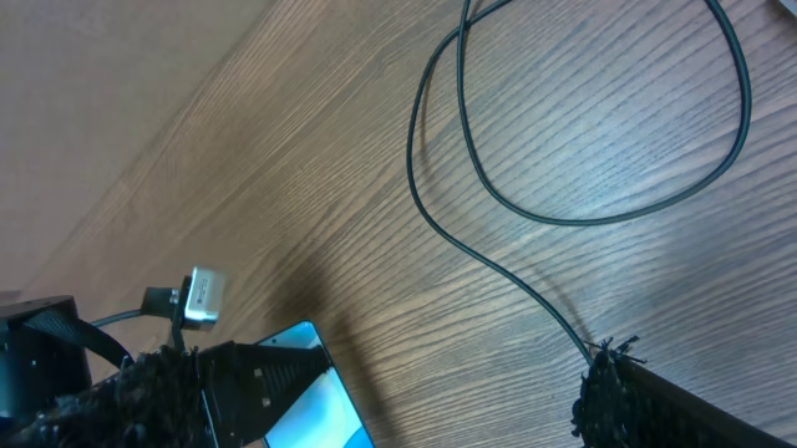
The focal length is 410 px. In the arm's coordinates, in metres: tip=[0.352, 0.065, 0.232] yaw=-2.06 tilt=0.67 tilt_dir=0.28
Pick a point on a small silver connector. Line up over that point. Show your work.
Small silver connector: pixel (204, 295)
Where the gripper would land: (550, 278)
Error right in the image ≈ -0.217 m
Error up in the image ≈ -0.012 m
Image right, in the arm's axes = (cos(yaw), sin(yaw)) = (cos(-2.06), sin(-2.06)) = (-0.470, -0.883)
Image up, in the arm's axes = (-sin(yaw), cos(yaw)) = (0.883, -0.470)
Move = error right × image right + error up × image up = -0.217 × (-0.470, -0.883) + (-0.012) × (0.883, -0.470) = (0.091, 0.197) m
New position = tip + move = (0.352, 0.065) + (0.091, 0.197) = (0.443, 0.262) m
Length of the move = √(0.091² + 0.197²) = 0.217 m
Lined up already (within 0.02 m)? 0.217 ≥ 0.02, so no
